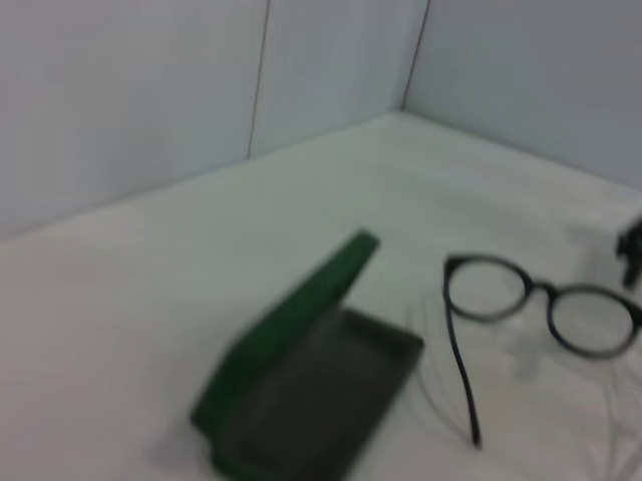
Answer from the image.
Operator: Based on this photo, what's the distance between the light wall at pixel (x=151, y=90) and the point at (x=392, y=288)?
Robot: 25.0 centimetres.
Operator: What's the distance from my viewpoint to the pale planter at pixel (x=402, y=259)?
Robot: No pale planter visible.
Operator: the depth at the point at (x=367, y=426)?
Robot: 33.5 centimetres.
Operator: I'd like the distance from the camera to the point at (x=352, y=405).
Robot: 34.9 centimetres.
